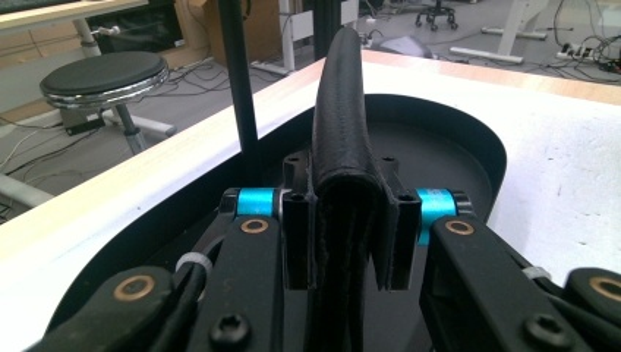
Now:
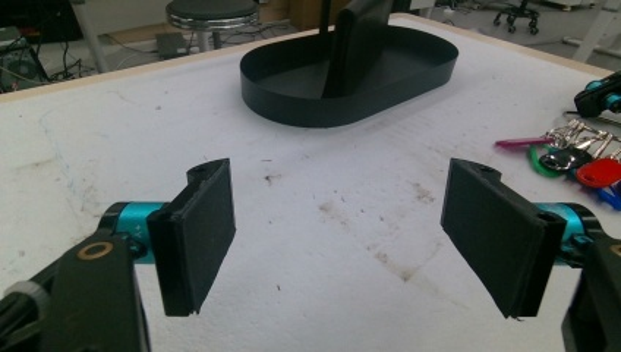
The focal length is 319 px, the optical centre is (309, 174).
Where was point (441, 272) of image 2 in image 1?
out of view
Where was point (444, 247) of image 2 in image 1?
out of view
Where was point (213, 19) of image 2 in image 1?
[109, 90]
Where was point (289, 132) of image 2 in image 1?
out of view
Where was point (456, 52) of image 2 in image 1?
[493, 134]
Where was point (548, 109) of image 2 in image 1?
out of view
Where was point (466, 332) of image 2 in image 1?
out of view
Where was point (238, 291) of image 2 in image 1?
out of view
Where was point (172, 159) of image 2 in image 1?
out of view
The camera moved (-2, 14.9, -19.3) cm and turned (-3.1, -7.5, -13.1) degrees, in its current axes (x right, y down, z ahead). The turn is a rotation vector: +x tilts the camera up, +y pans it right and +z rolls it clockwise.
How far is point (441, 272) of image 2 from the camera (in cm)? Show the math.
Match in image 1: out of view, so can't triangulate
Depth ≈ 18.5 cm
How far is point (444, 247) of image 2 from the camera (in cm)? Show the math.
Match in image 1: out of view, so can't triangulate
Depth ≈ 19.9 cm
